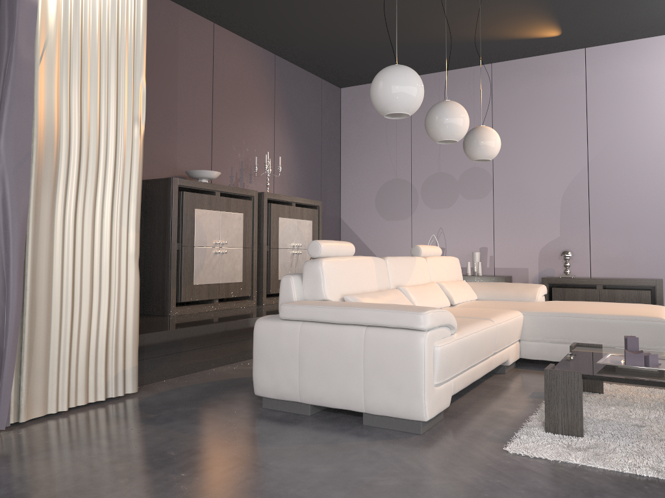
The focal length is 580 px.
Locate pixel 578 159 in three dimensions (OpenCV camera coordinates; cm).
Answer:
(262, -66, 612)

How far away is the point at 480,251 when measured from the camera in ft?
21.7

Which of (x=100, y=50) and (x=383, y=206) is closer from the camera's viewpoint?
(x=100, y=50)

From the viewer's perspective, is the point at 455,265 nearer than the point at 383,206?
Yes

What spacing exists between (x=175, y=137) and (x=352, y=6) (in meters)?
1.97

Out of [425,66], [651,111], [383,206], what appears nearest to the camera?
[651,111]

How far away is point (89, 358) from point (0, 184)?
1.00 meters

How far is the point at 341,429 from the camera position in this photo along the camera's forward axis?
254 cm

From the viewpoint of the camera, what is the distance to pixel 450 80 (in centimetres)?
690

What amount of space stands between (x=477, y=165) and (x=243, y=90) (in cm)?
280

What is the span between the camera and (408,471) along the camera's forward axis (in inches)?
80.5

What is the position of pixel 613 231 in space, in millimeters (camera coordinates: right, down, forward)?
(2891, 109, 5921)

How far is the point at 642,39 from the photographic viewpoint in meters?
5.88

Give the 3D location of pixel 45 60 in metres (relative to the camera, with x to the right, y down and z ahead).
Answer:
(-1.37, -0.76, 2.74)

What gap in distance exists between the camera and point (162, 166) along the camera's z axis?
491cm

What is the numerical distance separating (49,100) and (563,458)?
2727mm

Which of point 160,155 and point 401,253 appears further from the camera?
point 401,253

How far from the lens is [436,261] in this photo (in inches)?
179

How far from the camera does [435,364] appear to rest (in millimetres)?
2534

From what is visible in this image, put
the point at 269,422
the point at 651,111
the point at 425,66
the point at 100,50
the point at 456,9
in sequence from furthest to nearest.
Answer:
the point at 425,66, the point at 651,111, the point at 456,9, the point at 100,50, the point at 269,422

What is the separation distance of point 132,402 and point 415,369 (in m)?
1.53

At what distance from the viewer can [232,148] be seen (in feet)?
18.7

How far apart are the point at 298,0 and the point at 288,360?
3.44 metres
